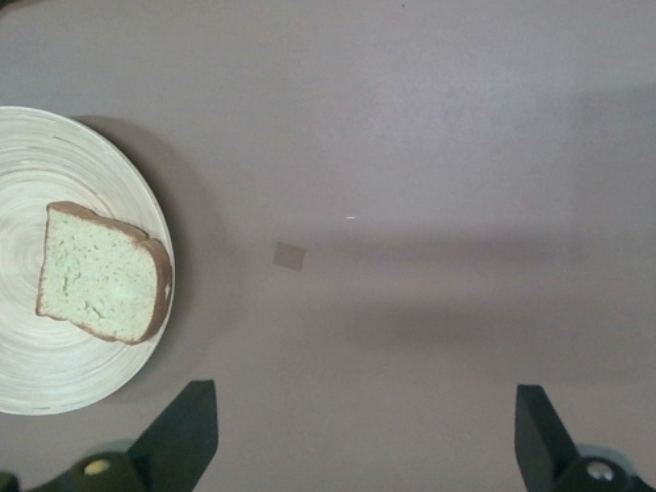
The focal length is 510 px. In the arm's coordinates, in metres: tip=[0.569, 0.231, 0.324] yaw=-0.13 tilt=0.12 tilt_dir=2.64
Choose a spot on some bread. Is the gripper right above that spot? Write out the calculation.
Bread: at (107, 275)
Going straight down, the gripper lands at: (427, 247)
Offset right in the image ≈ -0.300 m
Offset up in the image ≈ -0.020 m
Image right, in the arm's axes = (cos(yaw), sin(yaw)) = (cos(-0.13), sin(-0.13)) = (0.992, -0.130)
Image up, in the arm's axes = (-sin(yaw), cos(yaw)) = (0.130, 0.992)
Move = offset right × image right + offset up × image up = -0.300 × (0.992, -0.130) + (-0.020) × (0.130, 0.992) = (-0.300, 0.019) m
New position = tip + move = (0.569, 0.231) + (-0.300, 0.019) = (0.269, 0.250) m
Distance to move = √((-0.300)² + 0.019²) = 0.301 m
Lined up (within 0.02 m)? 0.301 ≥ 0.02, so no
